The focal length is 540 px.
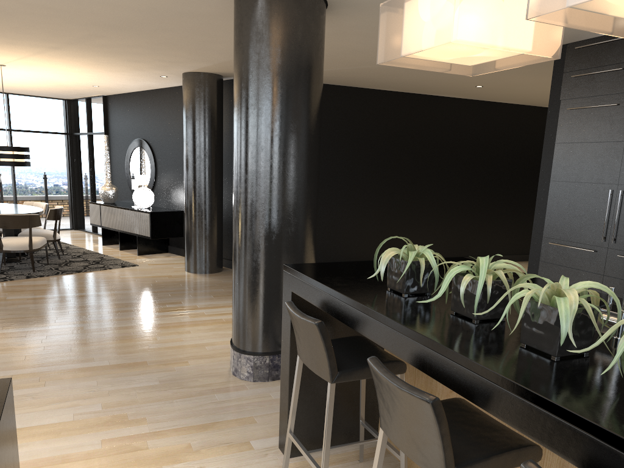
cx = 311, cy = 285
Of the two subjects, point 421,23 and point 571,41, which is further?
point 571,41

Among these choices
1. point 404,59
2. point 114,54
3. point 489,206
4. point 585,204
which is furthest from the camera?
point 489,206

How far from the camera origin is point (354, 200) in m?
8.31

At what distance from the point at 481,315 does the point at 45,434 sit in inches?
102

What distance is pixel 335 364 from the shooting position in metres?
2.28

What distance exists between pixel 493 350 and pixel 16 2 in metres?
4.53

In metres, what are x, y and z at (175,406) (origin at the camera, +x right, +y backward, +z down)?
(-0.90, -3.54, 0.80)

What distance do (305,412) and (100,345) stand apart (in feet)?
8.06

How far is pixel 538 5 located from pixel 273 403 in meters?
2.77

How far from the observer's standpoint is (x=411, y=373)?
111 inches

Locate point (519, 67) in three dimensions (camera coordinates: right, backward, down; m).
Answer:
(2.32, -6.02, -2.44)

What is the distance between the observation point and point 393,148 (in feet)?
27.5

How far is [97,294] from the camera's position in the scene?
6.34 m

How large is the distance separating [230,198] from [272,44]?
4619mm

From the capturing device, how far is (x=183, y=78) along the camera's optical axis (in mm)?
7293

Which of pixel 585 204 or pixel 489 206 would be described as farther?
pixel 489 206

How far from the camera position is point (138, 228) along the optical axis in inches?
348

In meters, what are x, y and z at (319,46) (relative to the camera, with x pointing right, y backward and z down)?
(0.05, -3.80, -1.69)

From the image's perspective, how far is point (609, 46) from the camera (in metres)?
4.43

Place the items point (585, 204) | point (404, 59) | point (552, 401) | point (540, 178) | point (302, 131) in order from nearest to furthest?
1. point (552, 401)
2. point (404, 59)
3. point (302, 131)
4. point (585, 204)
5. point (540, 178)

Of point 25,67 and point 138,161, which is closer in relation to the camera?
point 25,67

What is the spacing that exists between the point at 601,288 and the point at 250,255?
2.60m

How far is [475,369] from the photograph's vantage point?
1.49m
